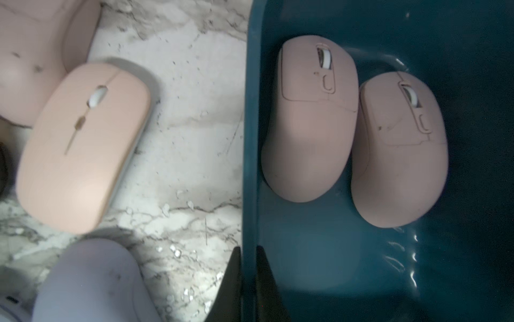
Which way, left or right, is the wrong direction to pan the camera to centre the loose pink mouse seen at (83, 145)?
right
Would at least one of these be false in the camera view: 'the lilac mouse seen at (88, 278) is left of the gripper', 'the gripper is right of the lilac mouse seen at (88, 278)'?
no
